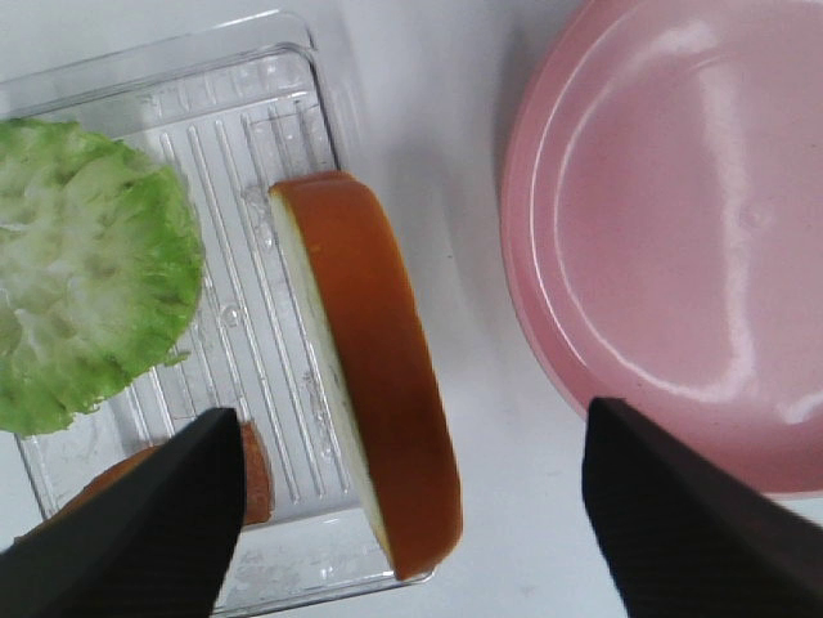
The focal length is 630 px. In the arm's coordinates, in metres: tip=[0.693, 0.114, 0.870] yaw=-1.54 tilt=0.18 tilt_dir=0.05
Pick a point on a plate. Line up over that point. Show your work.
Plate: at (664, 179)
Going straight down, the gripper lands at: (408, 429)
Gap right in the picture ≈ 0.100 m
Gap up in the picture ≈ 0.048 m
Picture right, in the arm's axes = (cos(yaw), sin(yaw)) = (cos(-1.54), sin(-1.54)) = (0.031, -1.000)
Picture up, in the arm's axes = (-sin(yaw), cos(yaw)) = (1.000, 0.031)
Move = gap right · picture right + gap up · picture up = 0.100 · (0.031, -1.000) + 0.048 · (1.000, 0.031) = (0.051, -0.099) m
New position = tip + move = (0.693, 0.114) + (0.051, -0.099) = (0.744, 0.015) m
Distance to move = √(0.051² + (-0.099)²) = 0.111 m
Lined up already (within 0.02 m)? 0.111 ≥ 0.02, so no
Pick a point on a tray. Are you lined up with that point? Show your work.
Tray: at (221, 102)
Going straight down, the gripper lands at: (408, 429)
Gap right in the picture ≈ -0.074 m
Gap up in the picture ≈ 0.074 m
Picture right, in the arm's axes = (cos(yaw), sin(yaw)) = (cos(-1.54), sin(-1.54)) = (0.031, -1.000)
Picture up, in the arm's axes = (-sin(yaw), cos(yaw)) = (1.000, 0.031)
Move = gap right · picture right + gap up · picture up = -0.074 · (0.031, -1.000) + 0.074 · (1.000, 0.031) = (0.072, 0.076) m
New position = tip + move = (0.693, 0.114) + (0.072, 0.076) = (0.765, 0.190) m
Distance to move = √(0.072² + 0.076²) = 0.105 m
Lined up (within 0.02 m)? 0.105 ≥ 0.02, so no
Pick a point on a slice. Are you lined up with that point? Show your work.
Slice: at (343, 263)
Going straight down, the gripper lands at: (408, 429)
Gap right in the picture ≈ -0.014 m
Gap up in the picture ≈ 0.032 m
Picture right, in the arm's axes = (cos(yaw), sin(yaw)) = (cos(-1.54), sin(-1.54)) = (0.031, -1.000)
Picture up, in the arm's axes = (-sin(yaw), cos(yaw)) = (1.000, 0.031)
Move = gap right · picture right + gap up · picture up = -0.014 · (0.031, -1.000) + 0.032 · (1.000, 0.031) = (0.032, 0.015) m
New position = tip + move = (0.693, 0.114) + (0.032, 0.015) = (0.725, 0.129) m
Distance to move = √(0.032² + 0.015²) = 0.035 m
Lined up (within 0.02 m)? 0.035 ≥ 0.02, so no
